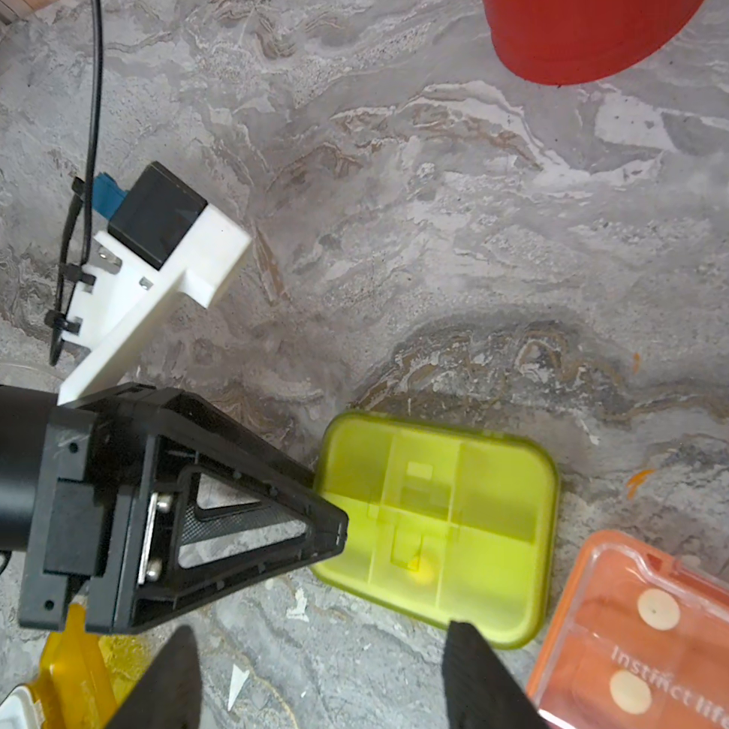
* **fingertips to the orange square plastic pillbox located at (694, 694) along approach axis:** 3.2cm
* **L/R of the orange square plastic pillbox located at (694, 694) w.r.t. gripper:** right
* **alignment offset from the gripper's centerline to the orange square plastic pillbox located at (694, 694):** 10.9cm to the right; 6.1cm down
